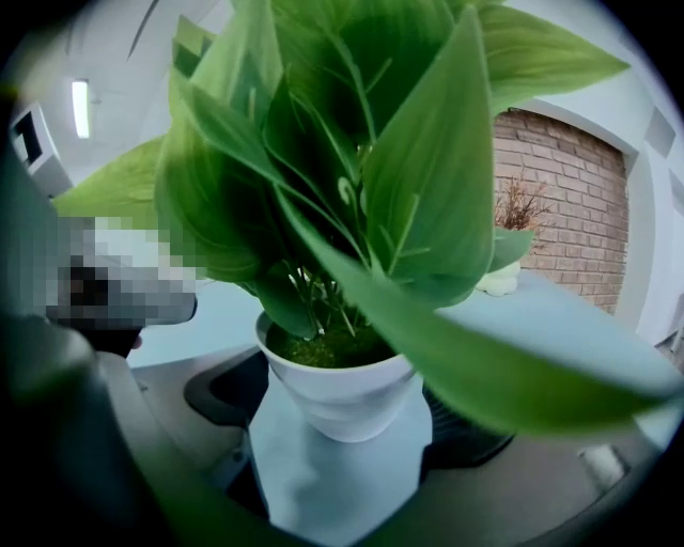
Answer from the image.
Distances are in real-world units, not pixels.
Prompt: distance from the spot at pixel (x=480, y=319) to the spot at pixel (x=202, y=303)?
Response: 59.4 cm or so.

Prompt: The spot at pixel (x=491, y=308) — depth?
Response: Estimated at 23.0 cm.

Prompt: The spot at pixel (x=454, y=308) closer than the spot at pixel (x=265, y=412)? True or false?
Response: false

Prompt: What depth does the camera see the spot at pixel (x=202, y=303) at?
Response: Maybe 33.2 cm.

Prompt: Identify whichever of the spot at pixel (x=480, y=319) and the spot at pixel (x=201, y=324) lies farther from the camera.
Response: It's the spot at pixel (x=201, y=324).

Prompt: Please estimate how far the spot at pixel (x=491, y=308) lies from the spot at pixel (x=253, y=306).
Response: Somewhere around 47.3 cm.

